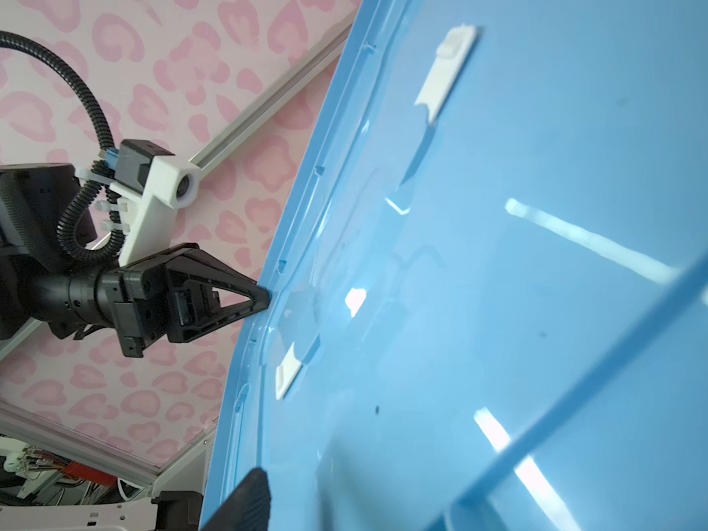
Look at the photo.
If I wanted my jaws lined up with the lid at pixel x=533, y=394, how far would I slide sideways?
Right by 1.1 in.
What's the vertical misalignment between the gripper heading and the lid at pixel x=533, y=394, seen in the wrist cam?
Up by 1.9 in.
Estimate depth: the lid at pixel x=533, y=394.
Around 2.2 in.
